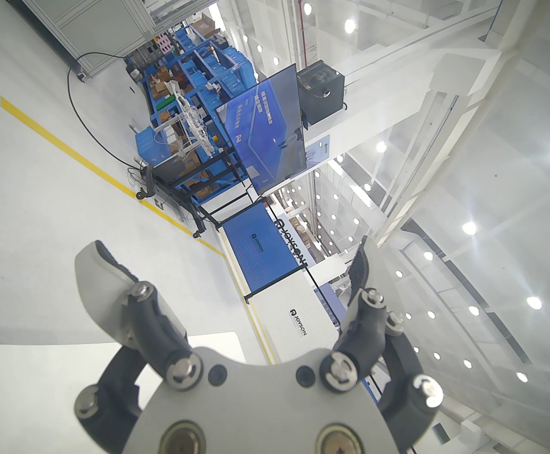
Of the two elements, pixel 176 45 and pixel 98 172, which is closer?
pixel 98 172

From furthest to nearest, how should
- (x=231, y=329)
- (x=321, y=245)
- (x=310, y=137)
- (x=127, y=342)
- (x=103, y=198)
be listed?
(x=321, y=245)
(x=310, y=137)
(x=231, y=329)
(x=103, y=198)
(x=127, y=342)

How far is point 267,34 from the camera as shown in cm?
477.8

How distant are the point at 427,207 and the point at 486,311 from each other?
255.5 cm

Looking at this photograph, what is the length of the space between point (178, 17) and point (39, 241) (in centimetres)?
244.7

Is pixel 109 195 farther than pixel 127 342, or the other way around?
pixel 109 195

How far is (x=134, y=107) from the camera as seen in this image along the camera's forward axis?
10.347ft

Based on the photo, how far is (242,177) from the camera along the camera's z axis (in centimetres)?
285.4

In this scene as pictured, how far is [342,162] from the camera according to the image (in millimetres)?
5871

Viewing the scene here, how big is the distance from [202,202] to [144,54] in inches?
138.95

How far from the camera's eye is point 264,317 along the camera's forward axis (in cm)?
311.5

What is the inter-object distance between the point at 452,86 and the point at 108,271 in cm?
467.4

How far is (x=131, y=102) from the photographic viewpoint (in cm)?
311.2

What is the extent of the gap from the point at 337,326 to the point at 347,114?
3.135 metres

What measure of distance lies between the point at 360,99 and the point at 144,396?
3.988 meters

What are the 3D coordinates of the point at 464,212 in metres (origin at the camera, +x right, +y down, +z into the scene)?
(4.164, -0.374, 4.035)

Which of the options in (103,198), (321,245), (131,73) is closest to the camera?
(103,198)

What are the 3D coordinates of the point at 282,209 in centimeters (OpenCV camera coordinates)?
(53.2, -59.0, 581.9)

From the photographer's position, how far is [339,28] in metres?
3.971

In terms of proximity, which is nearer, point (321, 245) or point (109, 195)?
point (109, 195)

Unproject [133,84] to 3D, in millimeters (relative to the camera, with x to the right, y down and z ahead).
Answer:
(-2449, -2757, 3711)

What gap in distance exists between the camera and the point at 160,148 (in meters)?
2.488

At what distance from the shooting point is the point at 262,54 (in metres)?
5.100
